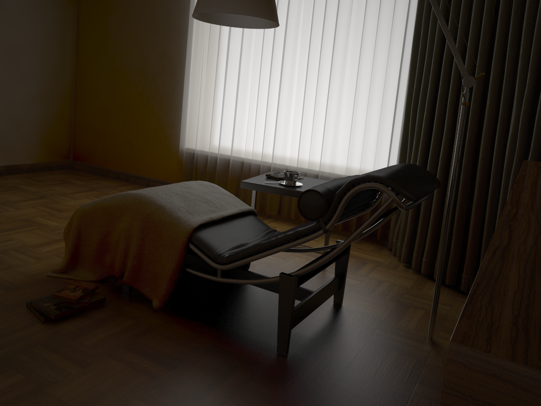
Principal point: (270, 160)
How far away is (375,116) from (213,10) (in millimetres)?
1755

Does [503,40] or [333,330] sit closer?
[333,330]

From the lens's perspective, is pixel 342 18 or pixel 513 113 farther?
pixel 342 18

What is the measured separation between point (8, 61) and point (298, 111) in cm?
302

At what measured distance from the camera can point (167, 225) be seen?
7.18 feet

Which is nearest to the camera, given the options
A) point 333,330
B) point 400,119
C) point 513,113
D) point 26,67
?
point 333,330

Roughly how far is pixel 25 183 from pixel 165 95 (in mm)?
1589

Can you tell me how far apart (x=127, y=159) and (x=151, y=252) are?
2.96 metres

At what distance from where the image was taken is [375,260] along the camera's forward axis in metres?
3.21

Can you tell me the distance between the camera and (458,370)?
0.30m

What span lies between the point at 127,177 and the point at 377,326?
11.5 feet

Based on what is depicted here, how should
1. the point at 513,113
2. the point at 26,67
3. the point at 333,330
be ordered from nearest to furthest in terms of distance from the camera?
the point at 333,330 → the point at 513,113 → the point at 26,67

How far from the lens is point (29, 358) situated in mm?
1738

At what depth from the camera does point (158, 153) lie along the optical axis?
478 cm

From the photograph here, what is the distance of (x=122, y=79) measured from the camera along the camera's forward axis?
4957mm

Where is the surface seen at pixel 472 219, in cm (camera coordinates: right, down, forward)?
(116, 34, 268)

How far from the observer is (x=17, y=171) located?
4.90 metres

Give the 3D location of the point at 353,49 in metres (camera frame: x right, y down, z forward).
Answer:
(0.64, -0.86, 3.60)

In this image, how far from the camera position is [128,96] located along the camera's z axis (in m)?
4.93

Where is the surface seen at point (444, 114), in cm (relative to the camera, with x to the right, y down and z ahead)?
(108, -29, 291)

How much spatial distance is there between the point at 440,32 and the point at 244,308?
206 cm

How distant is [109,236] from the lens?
7.84 feet

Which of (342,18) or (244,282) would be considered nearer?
(244,282)
